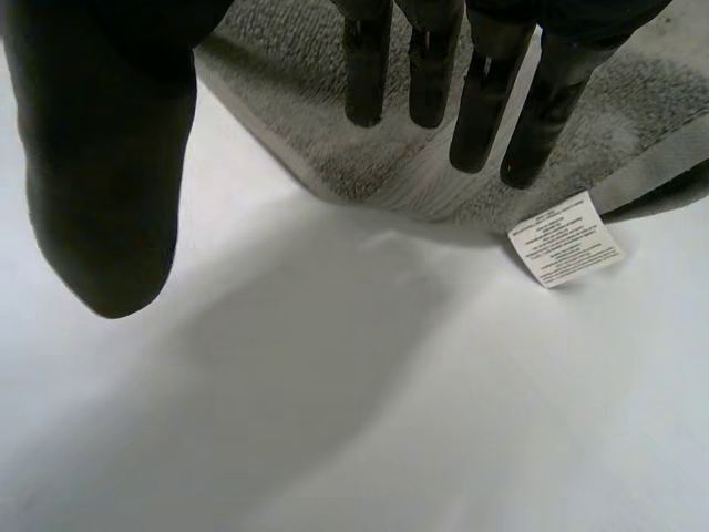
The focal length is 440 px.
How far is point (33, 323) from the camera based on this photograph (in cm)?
20.3

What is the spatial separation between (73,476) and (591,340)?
27.4 centimetres

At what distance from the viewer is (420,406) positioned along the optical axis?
8.65 inches

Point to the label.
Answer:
(563, 237)

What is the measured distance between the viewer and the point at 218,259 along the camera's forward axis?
0.777 feet

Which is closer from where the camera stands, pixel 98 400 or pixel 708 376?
pixel 98 400

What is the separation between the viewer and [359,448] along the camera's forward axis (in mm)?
207

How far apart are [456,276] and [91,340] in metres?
0.196

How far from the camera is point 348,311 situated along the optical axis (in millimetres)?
233

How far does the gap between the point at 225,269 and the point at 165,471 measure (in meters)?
0.100

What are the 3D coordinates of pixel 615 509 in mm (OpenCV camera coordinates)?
(132, 123, 215)

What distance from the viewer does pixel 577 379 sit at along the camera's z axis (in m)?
0.244

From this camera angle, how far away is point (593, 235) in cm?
25.9

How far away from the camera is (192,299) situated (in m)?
0.224

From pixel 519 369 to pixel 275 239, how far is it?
0.154 m

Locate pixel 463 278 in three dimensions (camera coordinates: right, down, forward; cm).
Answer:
(6.7, 1.0, 26.0)
